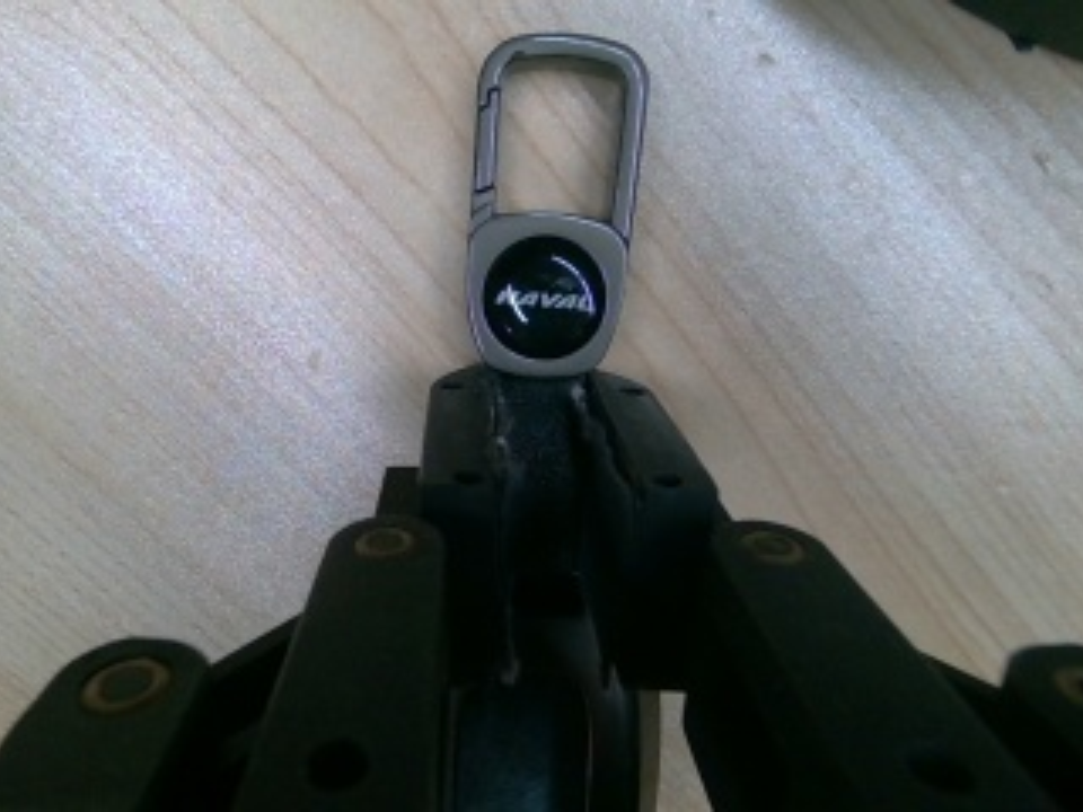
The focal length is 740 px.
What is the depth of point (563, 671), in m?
0.08
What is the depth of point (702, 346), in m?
0.10
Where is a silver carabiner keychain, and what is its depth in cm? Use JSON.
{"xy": [546, 255], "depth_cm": 7.8}
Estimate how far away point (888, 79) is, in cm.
9.6
